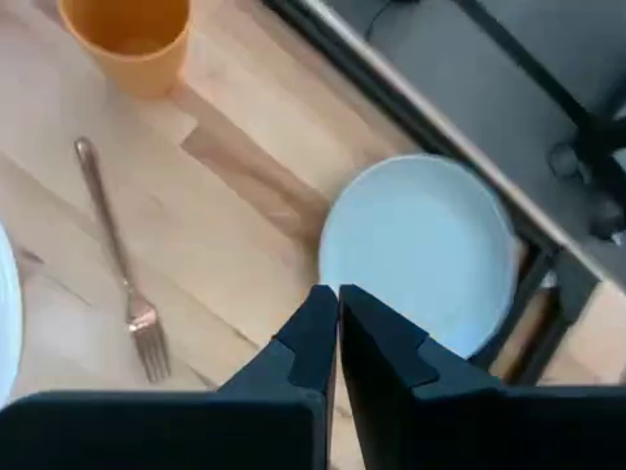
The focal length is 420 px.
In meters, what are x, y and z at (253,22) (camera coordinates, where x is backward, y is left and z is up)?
(-0.381, 0.054, 0.192)

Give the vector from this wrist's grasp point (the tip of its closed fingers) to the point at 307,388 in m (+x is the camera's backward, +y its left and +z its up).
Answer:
(0.051, 0.010, -0.003)

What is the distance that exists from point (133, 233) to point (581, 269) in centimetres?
43.8

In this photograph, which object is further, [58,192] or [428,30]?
[428,30]

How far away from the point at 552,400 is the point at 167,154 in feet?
1.184

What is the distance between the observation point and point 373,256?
1.296 feet

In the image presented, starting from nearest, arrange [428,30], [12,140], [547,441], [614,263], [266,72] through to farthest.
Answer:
1. [547,441]
2. [12,140]
3. [266,72]
4. [428,30]
5. [614,263]

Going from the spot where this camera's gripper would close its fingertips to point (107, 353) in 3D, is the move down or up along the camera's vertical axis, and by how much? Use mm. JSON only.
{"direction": "down", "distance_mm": 77}

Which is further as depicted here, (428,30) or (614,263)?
(614,263)

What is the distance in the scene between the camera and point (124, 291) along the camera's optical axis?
0.342 metres

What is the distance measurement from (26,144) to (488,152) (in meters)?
1.322

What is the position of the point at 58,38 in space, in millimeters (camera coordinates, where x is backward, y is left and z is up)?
(-337, 207, 159)

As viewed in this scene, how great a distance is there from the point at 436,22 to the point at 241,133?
121.5 cm

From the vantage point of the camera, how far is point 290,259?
38.0cm

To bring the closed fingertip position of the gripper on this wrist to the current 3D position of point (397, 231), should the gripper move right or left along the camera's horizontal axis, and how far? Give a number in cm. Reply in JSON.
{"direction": "right", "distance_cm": 7.0}

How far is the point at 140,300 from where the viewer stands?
1.132 ft

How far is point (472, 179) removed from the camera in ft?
1.321

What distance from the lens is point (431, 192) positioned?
407mm

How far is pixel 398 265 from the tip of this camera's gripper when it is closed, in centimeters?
30.1

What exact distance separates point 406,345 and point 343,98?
14.20 inches

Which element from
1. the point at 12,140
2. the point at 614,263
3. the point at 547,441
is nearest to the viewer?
the point at 547,441

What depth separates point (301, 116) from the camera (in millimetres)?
389

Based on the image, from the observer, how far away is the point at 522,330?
43.8cm

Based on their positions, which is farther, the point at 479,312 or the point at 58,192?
the point at 479,312

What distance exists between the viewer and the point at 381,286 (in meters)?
0.395

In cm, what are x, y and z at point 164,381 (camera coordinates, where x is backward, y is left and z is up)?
(-34.7, 12.2, -12.1)
